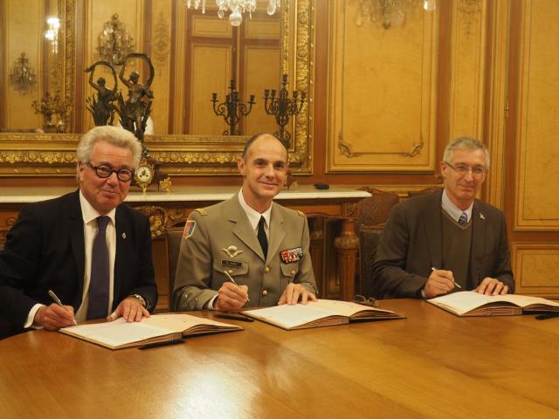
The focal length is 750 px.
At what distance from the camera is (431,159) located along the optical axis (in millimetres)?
5598

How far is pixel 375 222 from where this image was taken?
16.2 ft

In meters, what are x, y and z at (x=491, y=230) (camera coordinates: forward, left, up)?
(2.93, -0.82, -0.08)

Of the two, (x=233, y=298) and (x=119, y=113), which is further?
(x=119, y=113)

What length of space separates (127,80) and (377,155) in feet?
6.32

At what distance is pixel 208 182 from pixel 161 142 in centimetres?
41

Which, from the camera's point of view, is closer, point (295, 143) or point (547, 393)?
point (547, 393)

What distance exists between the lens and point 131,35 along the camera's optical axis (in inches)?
188

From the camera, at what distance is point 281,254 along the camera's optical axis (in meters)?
2.65

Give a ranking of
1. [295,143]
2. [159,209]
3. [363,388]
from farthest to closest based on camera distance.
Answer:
[295,143], [159,209], [363,388]

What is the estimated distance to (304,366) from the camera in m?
1.69

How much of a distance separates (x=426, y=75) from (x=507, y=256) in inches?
113

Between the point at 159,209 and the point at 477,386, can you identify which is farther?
the point at 159,209

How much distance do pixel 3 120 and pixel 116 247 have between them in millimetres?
2451

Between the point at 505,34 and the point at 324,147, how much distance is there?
1.67m

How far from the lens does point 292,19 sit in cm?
520

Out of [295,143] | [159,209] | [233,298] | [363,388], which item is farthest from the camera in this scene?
[295,143]

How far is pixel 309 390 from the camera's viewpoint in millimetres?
1511

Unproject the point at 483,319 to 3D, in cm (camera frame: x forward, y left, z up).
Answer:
(227, -61, -33)

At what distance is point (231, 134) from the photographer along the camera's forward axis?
197 inches

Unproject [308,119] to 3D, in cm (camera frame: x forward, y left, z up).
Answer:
(531, -21, 64)

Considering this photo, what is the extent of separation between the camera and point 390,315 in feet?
7.27

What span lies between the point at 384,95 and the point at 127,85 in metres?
1.94
